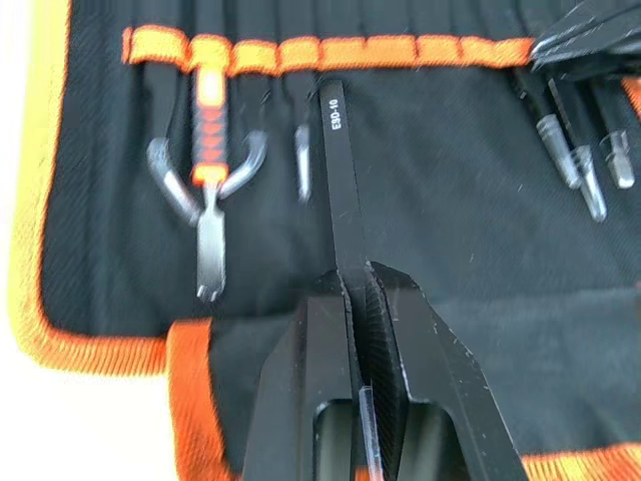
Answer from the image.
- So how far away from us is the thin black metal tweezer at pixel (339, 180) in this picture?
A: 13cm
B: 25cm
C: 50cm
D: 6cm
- A
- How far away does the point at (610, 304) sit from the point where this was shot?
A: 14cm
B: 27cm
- A
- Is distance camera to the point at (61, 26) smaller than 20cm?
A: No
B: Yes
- B
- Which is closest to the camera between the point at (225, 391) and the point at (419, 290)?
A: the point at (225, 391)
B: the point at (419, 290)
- B
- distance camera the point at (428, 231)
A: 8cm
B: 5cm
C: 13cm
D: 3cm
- C
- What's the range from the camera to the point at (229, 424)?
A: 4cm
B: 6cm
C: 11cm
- C
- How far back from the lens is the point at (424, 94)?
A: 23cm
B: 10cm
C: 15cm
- C
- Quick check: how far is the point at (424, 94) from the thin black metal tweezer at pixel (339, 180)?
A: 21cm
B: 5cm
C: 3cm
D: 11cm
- B
